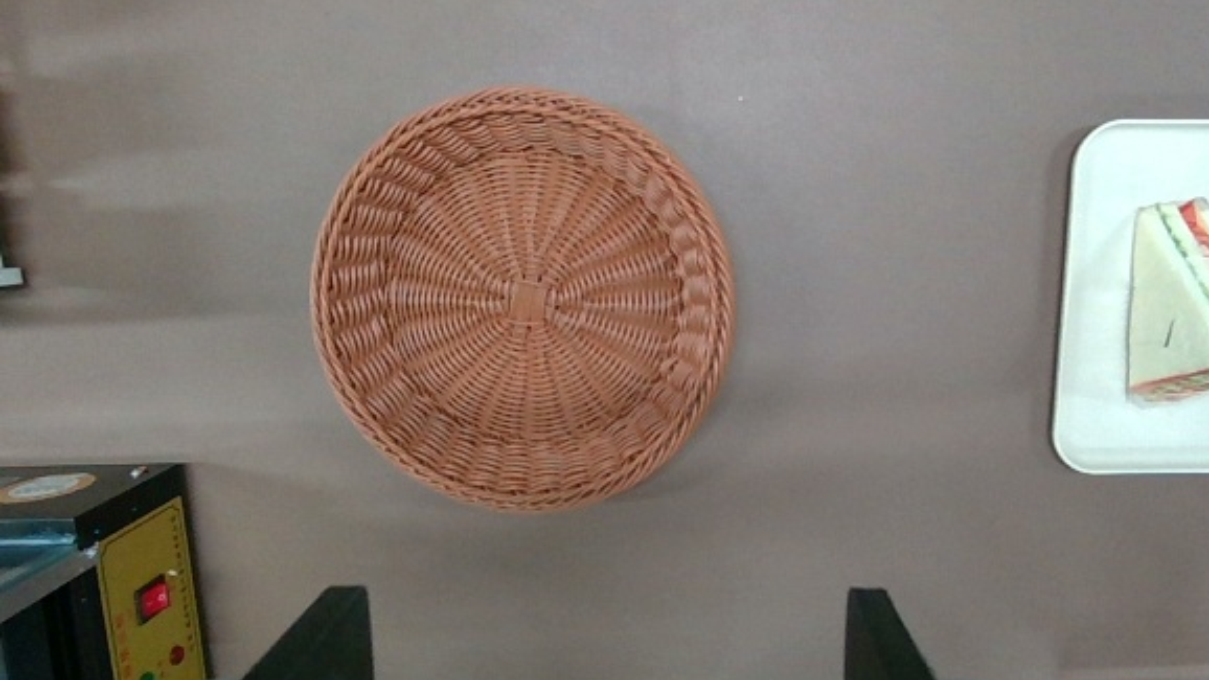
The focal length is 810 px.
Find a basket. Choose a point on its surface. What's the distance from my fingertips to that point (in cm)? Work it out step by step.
Where the fingertips would meet: at (614, 601), depth ≈ 16.3 cm
Basket: at (523, 287), depth ≈ 59.8 cm
Forward = object depth - fingertip depth = 59.8 - 16.3 = 43.5 cm
Right of the fingertips ≈ -9.9 cm
Down from the fingertips ≈ -9.2 cm
Distance = sqrt(forward^2 + right^2 + down^2) = sqrt(43.5^2 + (-9.9)^2 + (-9.2)^2) = 45.6 cm
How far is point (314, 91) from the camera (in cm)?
58.7
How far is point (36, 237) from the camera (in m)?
0.61
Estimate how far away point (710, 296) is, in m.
0.56
